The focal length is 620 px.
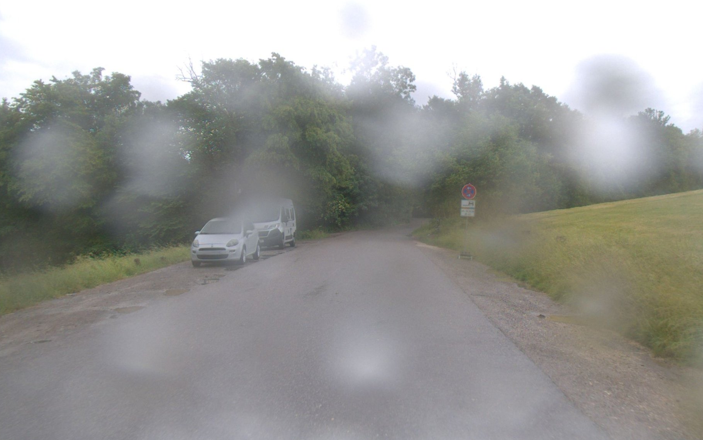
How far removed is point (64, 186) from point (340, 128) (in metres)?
21.3

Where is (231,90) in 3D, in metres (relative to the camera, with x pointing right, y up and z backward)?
(-9.91, 10.11, -51.31)

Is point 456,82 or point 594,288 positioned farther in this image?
point 456,82

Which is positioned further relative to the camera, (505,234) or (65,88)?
(65,88)

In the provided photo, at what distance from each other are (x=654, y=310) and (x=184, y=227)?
142ft

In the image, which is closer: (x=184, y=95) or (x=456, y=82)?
(x=184, y=95)

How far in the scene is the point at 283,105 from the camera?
46864mm

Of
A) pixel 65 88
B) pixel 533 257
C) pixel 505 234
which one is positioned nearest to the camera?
pixel 533 257

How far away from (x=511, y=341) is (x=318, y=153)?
4049cm

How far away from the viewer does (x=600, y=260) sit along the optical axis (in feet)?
40.2

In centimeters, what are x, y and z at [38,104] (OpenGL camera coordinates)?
(-2405, 848, -4830)

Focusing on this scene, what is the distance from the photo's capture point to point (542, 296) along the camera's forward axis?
1313cm

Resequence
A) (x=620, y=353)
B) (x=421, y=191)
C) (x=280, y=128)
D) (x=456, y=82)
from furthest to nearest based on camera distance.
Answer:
1. (x=456, y=82)
2. (x=280, y=128)
3. (x=421, y=191)
4. (x=620, y=353)

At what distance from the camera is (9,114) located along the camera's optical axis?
176ft

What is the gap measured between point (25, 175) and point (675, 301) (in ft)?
157

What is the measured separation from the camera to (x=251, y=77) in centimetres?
4842

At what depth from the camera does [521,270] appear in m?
17.6

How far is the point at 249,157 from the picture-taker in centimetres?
4568

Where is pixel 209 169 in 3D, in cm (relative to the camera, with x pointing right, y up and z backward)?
(-1104, 375, -4865)

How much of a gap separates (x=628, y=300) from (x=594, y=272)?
1912 millimetres

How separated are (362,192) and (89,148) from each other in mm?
27340

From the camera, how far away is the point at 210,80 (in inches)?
1963

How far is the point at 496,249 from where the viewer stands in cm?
2326
